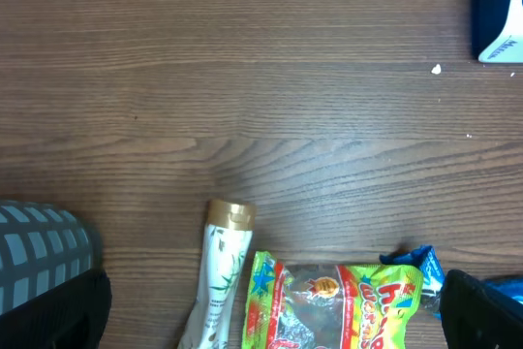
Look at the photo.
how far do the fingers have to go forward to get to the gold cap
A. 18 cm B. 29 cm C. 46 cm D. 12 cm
A
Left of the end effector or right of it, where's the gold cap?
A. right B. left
B
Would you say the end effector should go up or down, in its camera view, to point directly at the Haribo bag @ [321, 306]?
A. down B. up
A
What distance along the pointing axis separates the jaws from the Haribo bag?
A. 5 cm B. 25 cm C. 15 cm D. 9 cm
C
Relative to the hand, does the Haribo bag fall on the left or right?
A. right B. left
A
